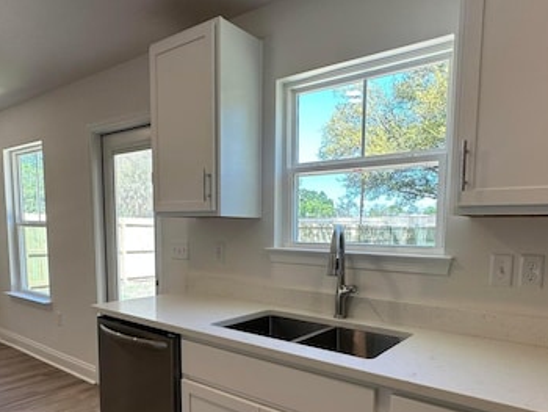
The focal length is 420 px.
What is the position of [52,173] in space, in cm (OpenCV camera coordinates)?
(-190, -24, 379)

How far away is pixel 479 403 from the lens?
0.94 meters

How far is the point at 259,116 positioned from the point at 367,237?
2.86 feet

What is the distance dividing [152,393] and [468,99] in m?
1.71

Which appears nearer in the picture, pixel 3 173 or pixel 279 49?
pixel 279 49

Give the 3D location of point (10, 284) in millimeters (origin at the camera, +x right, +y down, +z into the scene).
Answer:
(-2793, 869, 4497)

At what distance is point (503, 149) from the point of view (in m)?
1.29

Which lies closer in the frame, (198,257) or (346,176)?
(346,176)

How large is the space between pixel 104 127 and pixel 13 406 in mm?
2132

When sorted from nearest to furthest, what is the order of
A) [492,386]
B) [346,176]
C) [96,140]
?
[492,386]
[346,176]
[96,140]

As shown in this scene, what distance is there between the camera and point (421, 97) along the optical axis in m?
1.85

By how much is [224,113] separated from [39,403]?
8.37 ft

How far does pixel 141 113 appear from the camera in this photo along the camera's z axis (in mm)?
3001

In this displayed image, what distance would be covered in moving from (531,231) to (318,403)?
3.21 ft

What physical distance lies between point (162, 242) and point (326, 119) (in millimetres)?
1403

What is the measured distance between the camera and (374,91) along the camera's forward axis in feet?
6.59

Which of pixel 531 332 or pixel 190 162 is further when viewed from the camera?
pixel 190 162

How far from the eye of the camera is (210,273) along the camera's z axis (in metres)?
2.51

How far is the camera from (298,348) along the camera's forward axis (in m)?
1.38

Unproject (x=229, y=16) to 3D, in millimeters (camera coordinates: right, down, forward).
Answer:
(-231, -999, 2480)

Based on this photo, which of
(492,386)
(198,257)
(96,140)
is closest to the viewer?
(492,386)

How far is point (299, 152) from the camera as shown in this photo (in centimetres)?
224

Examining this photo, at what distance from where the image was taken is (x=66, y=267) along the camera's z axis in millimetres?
3626
